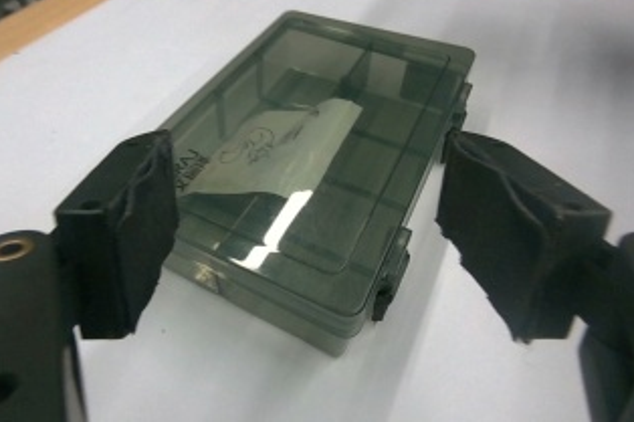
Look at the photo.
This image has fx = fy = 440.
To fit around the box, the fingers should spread 144 millimetres.
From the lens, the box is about 230 millimetres away.
